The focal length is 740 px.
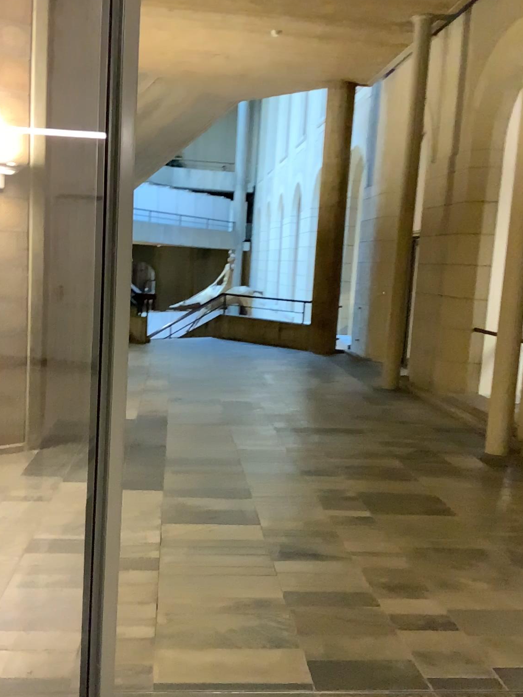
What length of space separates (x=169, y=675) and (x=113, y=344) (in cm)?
158

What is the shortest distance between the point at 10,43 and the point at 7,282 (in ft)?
1.59

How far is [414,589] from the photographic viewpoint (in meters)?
3.65

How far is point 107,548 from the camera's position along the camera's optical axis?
183 centimetres

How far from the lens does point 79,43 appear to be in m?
1.81

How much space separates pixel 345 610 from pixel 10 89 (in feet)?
8.87

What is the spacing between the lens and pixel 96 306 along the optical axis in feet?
5.77

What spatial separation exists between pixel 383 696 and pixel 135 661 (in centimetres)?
95

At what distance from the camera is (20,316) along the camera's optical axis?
1.63 m

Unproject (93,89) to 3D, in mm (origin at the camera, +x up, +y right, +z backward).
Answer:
(641, -415, -1816)

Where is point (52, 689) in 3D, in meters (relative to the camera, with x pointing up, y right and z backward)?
(-1.19, -0.73, -2.56)

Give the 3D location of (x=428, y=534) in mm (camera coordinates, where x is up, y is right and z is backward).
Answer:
(-1113, 1000, -4411)

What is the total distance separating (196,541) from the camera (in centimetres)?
410

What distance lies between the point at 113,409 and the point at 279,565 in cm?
233

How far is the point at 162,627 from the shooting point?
3.12 meters

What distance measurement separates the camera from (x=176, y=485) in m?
4.98

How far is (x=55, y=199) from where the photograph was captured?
1848 mm
